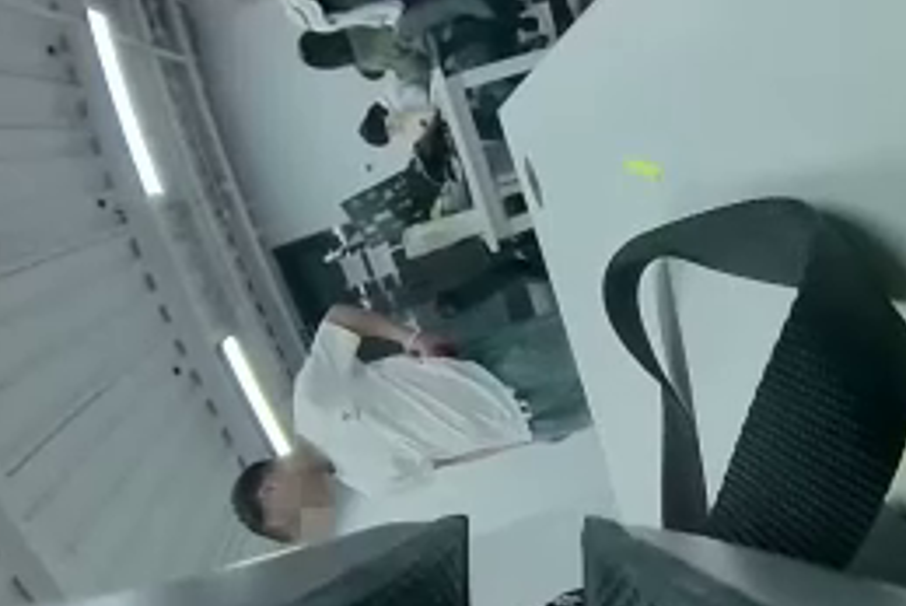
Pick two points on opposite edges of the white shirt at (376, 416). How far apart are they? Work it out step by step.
Actual size ≈ 58.1 cm
Endpoints: (296, 393), (494, 450)
Size in the image = sqrt((494 - 296)^2 + (450 - 393)^2) = 206 px
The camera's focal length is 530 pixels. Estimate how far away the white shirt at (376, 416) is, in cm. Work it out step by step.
Distance = focal length * actual size / size in the image = 530 * 58.1 / 206 = 149.5 cm
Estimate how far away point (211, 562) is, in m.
2.62
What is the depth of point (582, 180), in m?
0.38
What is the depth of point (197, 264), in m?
3.64
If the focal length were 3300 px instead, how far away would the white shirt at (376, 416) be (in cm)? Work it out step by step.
Distance = focal length * actual size / size in the image = 3300 * 58.1 / 206 = 930.7 cm
